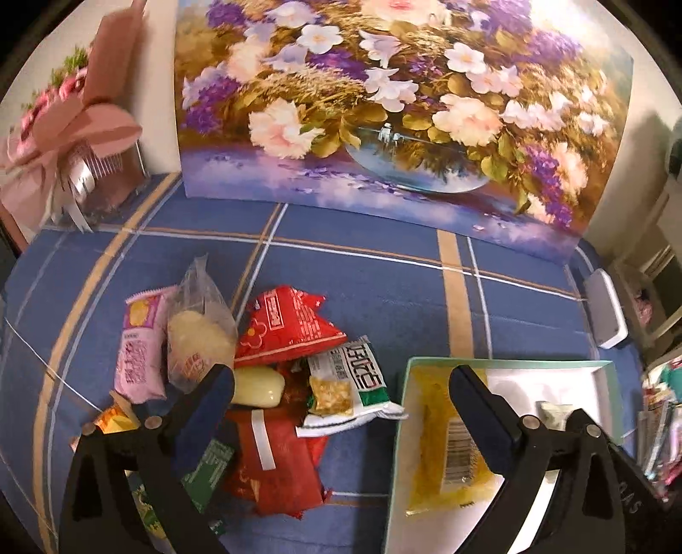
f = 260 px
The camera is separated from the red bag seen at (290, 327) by 17 centimetres.
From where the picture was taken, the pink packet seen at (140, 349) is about 16 centimetres away.
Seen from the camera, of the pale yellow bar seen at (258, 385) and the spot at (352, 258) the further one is the spot at (352, 258).
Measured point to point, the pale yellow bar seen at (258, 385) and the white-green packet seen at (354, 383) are 6 centimetres apart.
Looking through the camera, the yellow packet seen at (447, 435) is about 13 centimetres away.
